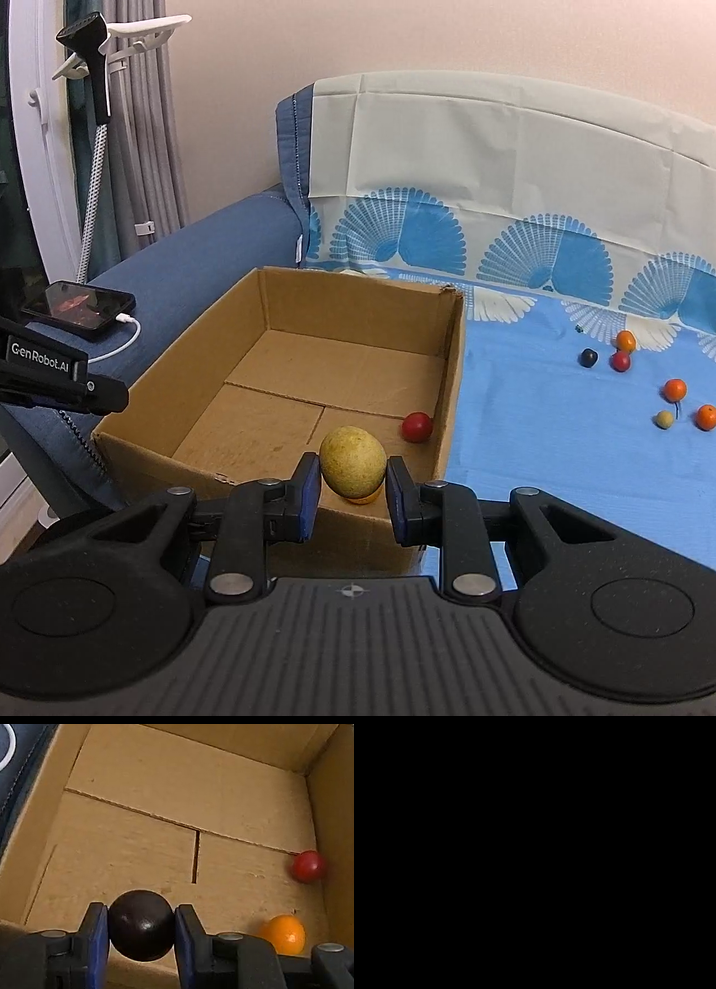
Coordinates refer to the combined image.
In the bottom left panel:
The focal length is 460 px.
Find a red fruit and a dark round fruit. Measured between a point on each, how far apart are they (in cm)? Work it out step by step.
Red fruit: pixel (307, 866), depth ≈ 41.5 cm
Dark round fruit: pixel (142, 924), depth ≈ 13.4 cm
Gap in the image plane ≈ 15.9 cm
Depth gap = 41.5 - 13.4 = 28.1 cm
Straight-line distance = √(gap in the image plane² + depth gap²) = √(15.9² + 28.1²) = 32.3 cm
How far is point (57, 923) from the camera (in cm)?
33.6
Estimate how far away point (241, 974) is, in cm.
8.6
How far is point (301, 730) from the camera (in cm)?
49.1
